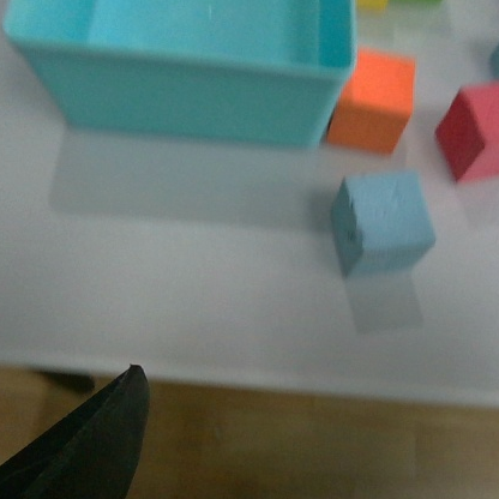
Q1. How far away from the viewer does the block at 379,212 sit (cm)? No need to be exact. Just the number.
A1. 34

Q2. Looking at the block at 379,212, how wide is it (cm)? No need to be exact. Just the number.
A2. 8

